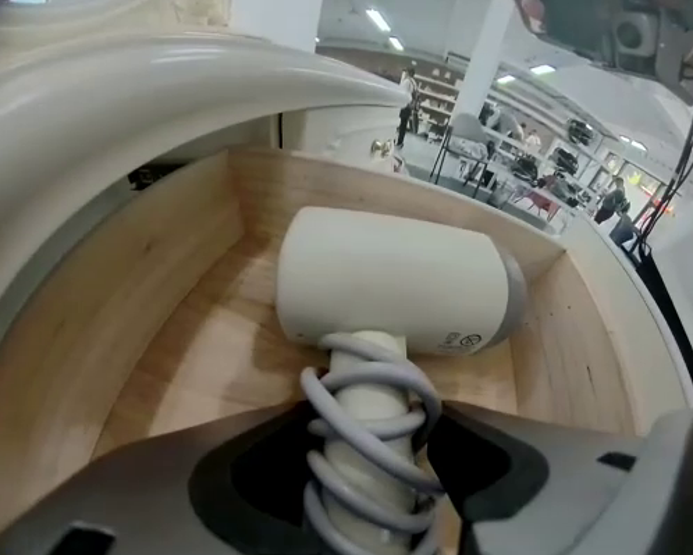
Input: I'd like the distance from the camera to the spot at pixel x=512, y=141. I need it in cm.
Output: I'd estimate 184.8 cm.
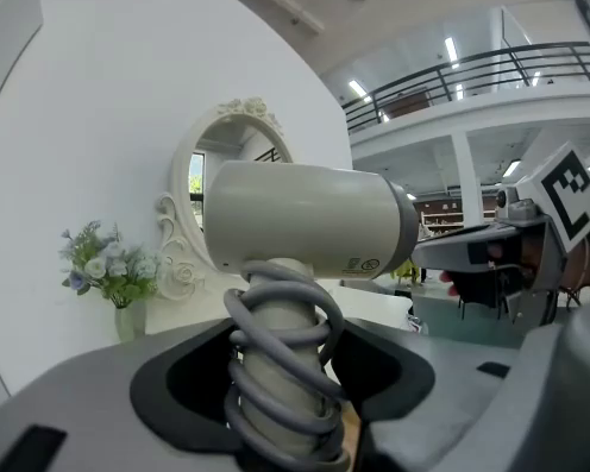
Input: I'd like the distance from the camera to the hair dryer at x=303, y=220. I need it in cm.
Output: I'd estimate 8.0 cm.
